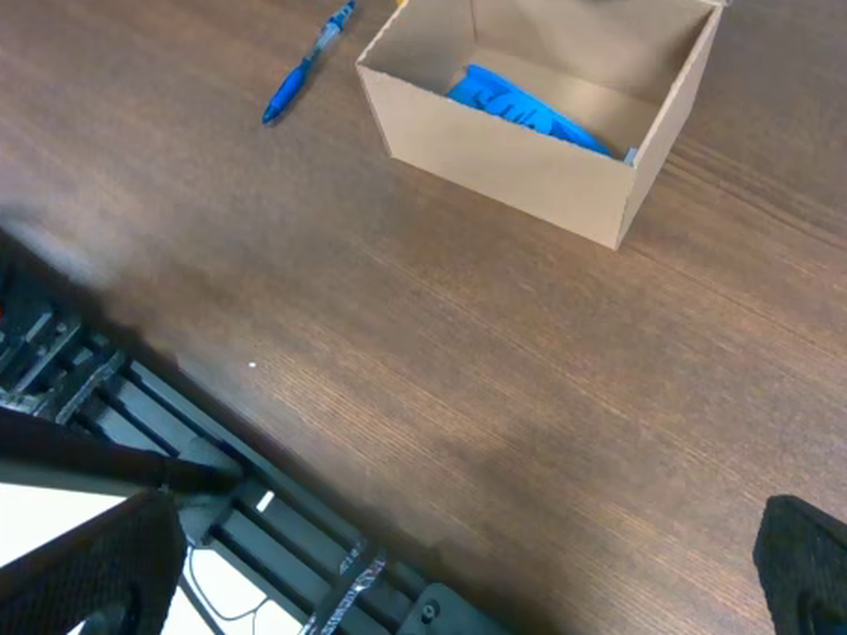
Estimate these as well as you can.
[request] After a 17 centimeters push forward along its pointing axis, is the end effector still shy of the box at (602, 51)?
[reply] yes
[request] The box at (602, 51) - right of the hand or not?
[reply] yes
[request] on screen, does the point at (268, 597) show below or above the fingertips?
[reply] below
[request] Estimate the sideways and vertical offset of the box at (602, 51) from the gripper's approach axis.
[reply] right 9.6 centimeters, up 5.3 centimeters
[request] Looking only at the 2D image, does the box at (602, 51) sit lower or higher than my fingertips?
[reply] higher
